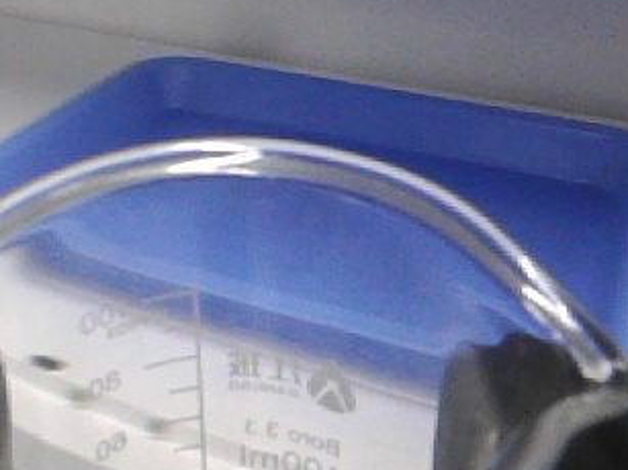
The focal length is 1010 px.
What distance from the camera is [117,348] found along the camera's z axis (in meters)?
0.128

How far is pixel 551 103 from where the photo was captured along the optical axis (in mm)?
702

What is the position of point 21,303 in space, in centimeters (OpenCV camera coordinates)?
(-3.5, 0.8, 11.9)

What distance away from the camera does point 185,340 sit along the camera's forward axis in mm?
133

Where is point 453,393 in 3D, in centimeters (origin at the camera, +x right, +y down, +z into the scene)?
(1.5, 1.7, 11.5)

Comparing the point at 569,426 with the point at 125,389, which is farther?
the point at 125,389

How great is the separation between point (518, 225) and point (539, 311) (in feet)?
1.352

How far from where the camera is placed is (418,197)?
12.1 cm

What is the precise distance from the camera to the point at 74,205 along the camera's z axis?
0.394 ft

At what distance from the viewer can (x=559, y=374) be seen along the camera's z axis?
0.103 meters

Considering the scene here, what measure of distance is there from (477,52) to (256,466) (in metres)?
0.606

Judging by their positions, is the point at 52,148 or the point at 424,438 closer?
the point at 424,438

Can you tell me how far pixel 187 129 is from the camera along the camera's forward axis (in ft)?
1.966

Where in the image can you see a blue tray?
(475, 213)

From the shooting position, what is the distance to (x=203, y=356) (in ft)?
0.442

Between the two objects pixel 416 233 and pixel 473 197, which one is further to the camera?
pixel 473 197

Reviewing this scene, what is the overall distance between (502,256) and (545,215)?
42.5cm

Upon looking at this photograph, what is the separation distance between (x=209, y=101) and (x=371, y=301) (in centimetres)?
53.5
